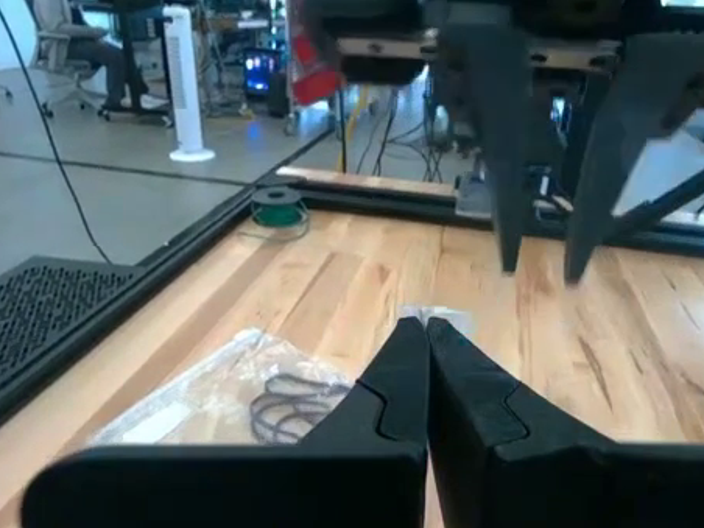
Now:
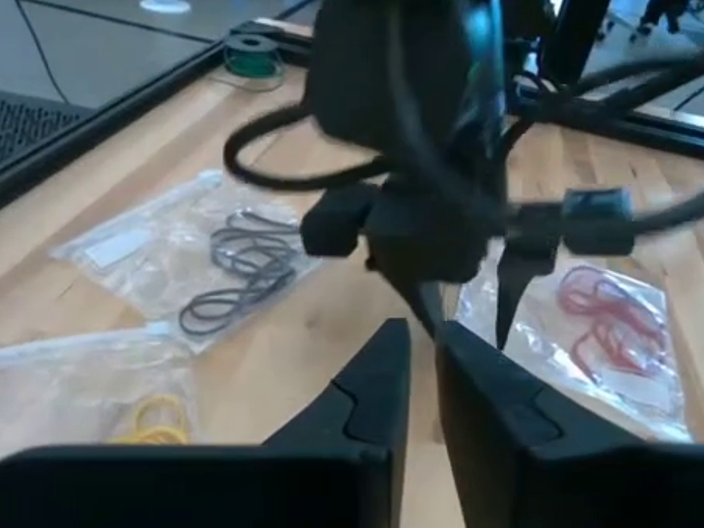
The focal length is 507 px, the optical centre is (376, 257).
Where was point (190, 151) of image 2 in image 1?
[225, 311]
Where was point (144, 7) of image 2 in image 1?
[173, 158]
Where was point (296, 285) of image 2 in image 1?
hidden
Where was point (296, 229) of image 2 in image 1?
[337, 388]
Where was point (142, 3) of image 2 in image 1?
[172, 155]
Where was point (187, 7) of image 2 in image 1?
[212, 154]
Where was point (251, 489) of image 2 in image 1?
on the gripper
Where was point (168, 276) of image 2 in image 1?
hidden
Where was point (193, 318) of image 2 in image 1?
hidden
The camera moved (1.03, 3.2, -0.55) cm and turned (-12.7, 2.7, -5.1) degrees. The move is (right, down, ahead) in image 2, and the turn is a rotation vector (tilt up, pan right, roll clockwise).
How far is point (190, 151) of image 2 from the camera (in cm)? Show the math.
Same point in image 1: (225, 311)
Lens distortion: small
With the camera's turn undone = (225, 311) rotated by (12.7, -2.7, 5.1) degrees = (199, 183)
Disparity in y = 183 − 151 = 32 px
Pixels from centre = 183 − 257 = -74 px
Depth = (focal length × move down − pixels from centre × move ahead) ÷ disparity = (507 × 3.2 − (-74) × (-0.55)) ÷ 32 = (1622.4 − 40.7) ÷ 32 = 1581.7 ÷ 32 = 49.4 cm
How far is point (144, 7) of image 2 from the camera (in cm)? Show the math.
Same point in image 1: (173, 158)
Lens distortion: small
With the camera's turn undone = (173, 158) rotated by (12.7, -2.7, 5.1) degrees = (144, 9)
Disparity in y = 9 − 7 = 2 px, too small to triangulate
Depth by eye ≈ 315.7 cm
